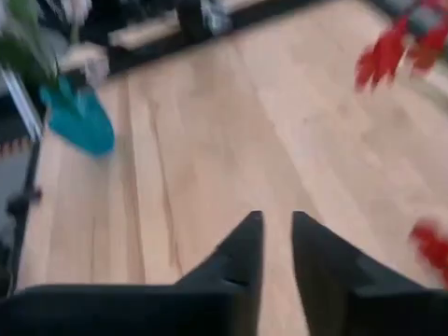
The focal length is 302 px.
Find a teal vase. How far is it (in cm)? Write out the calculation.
Position in the image: (81, 118)
Endpoints: (54, 131), (102, 106)
Span in the image = sqrt((102 - 54)^2 + (131 - 106)^2) = 54 px
Physical span: about 8.1 cm
Distance = focal length * physical span / span in the image = 302 * 8.1 / 54 = 45.3 cm
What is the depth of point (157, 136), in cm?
52.6
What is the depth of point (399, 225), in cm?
36.0
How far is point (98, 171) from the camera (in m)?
0.506
